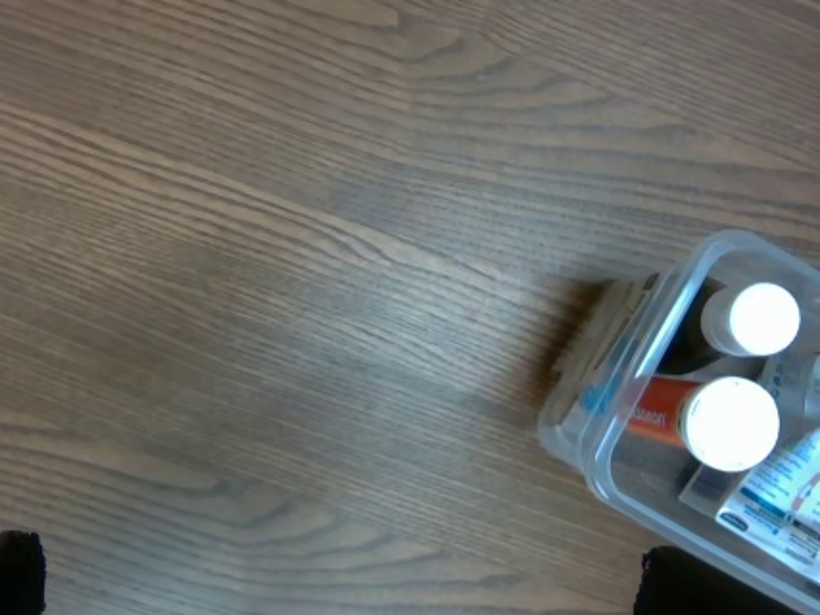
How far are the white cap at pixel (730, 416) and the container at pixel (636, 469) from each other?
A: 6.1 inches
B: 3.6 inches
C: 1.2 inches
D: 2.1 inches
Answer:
A: 6.1 inches
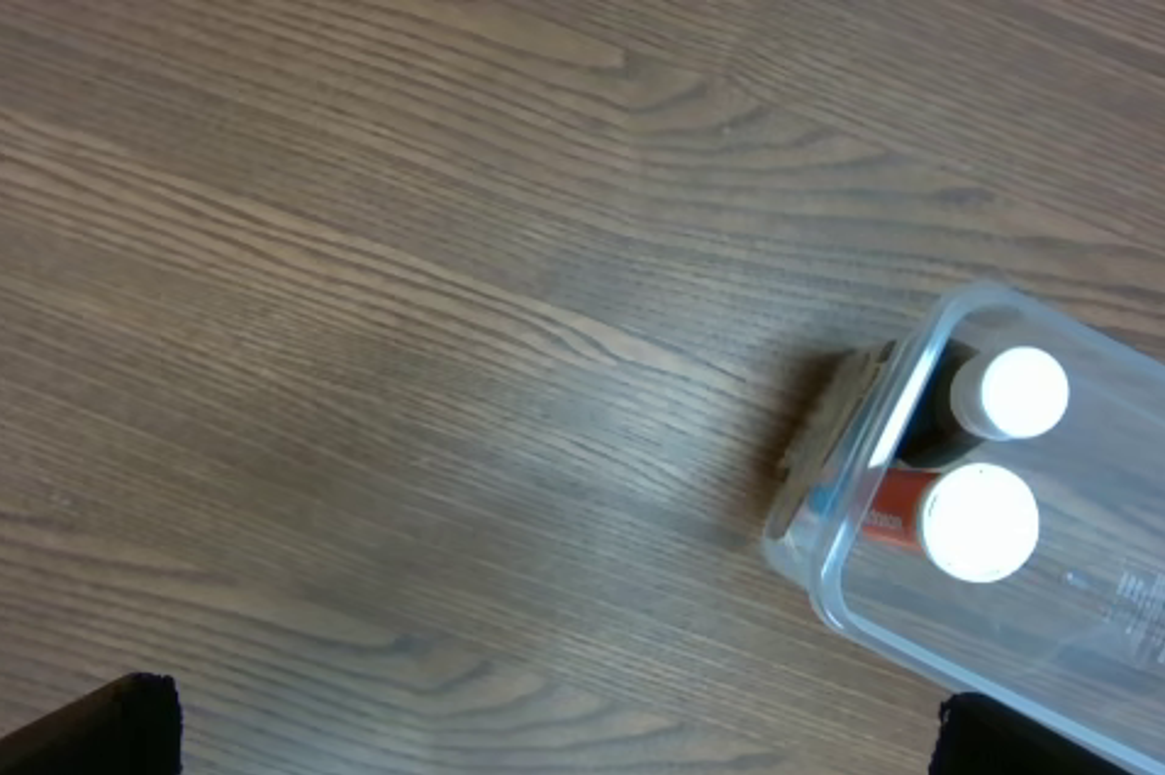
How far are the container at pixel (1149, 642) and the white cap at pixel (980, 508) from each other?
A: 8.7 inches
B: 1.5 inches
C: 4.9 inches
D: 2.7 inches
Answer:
A: 8.7 inches
